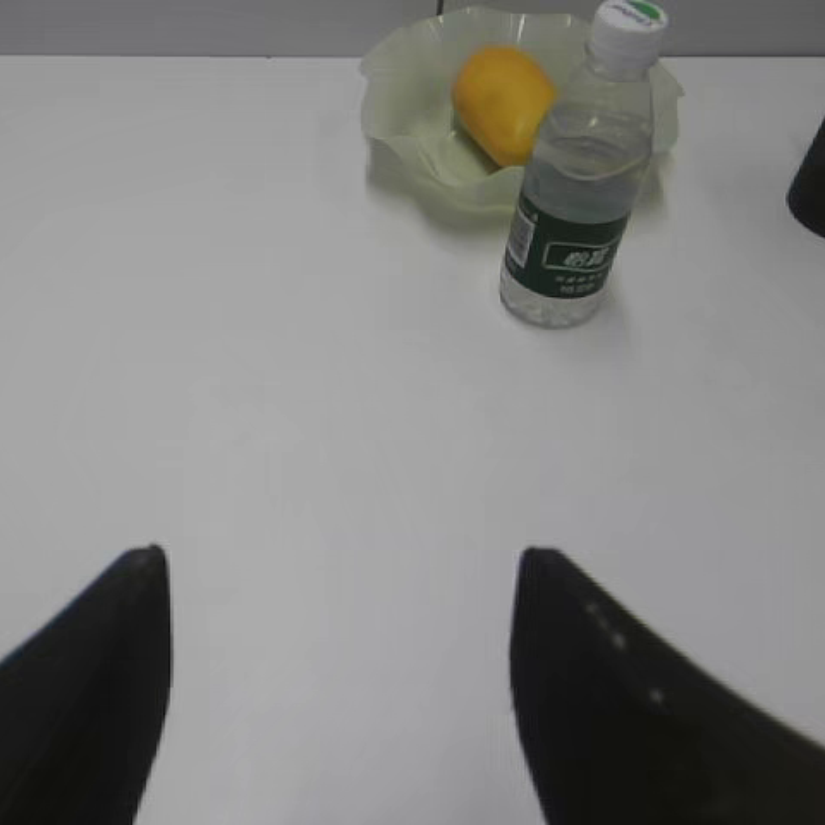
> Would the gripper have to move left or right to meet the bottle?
Right
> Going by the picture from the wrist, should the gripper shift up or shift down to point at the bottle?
Up
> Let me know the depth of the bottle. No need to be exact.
Roughly 0.40 metres
